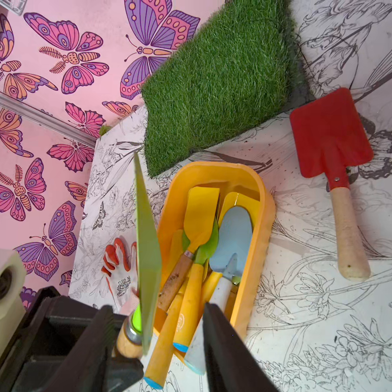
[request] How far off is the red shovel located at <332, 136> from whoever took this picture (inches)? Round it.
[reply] 12 in
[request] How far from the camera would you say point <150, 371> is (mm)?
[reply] 254 mm
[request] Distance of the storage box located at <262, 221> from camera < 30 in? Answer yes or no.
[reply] yes
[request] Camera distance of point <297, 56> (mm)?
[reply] 344 mm
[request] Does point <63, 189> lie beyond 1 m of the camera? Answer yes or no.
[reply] no
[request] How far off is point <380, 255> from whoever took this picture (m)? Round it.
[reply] 0.25 m
